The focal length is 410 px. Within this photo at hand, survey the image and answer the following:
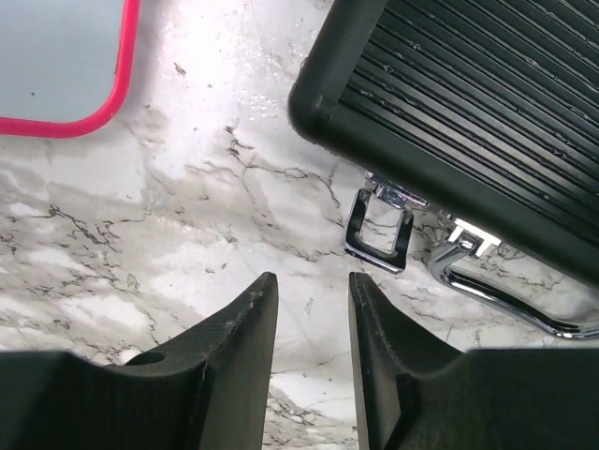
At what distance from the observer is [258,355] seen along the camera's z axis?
10.2 cm

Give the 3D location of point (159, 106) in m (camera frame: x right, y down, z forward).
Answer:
(-0.063, -0.054, 0.190)

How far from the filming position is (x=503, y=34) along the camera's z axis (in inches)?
4.89

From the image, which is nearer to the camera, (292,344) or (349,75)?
(349,75)

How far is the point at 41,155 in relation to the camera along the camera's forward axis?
0.641 feet

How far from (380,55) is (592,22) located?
0.234ft

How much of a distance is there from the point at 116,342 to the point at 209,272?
6.4cm

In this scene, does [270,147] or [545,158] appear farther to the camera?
[270,147]

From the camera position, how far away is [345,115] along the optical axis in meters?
0.130

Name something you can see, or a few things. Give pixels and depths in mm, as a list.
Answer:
- case (544, 104): 129 mm
- handle (506, 301): 210 mm
- silver latch (378, 235): 208 mm

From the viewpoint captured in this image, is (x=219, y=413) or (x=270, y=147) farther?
(x=270, y=147)

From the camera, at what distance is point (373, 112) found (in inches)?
5.10

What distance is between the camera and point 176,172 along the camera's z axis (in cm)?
19.8

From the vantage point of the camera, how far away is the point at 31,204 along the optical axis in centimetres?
20.1

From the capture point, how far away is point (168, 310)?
8.53 inches

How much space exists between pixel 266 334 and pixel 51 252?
0.481 ft

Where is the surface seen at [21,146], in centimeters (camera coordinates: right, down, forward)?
(-12.6, -3.5, 19.5)

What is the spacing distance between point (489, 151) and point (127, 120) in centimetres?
15.6
